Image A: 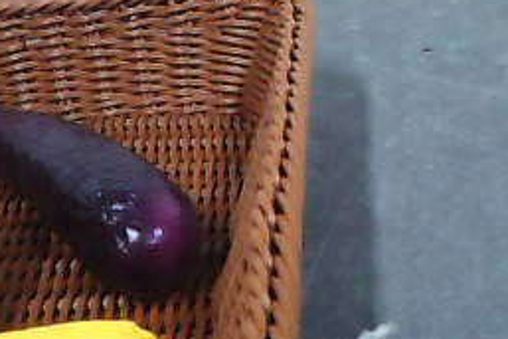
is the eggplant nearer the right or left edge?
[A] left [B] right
A
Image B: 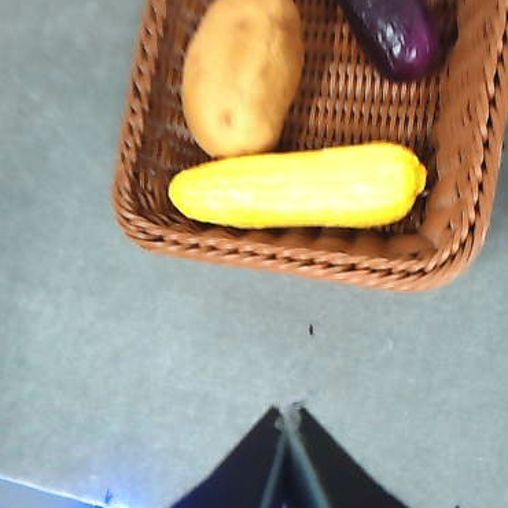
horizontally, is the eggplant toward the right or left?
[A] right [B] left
A
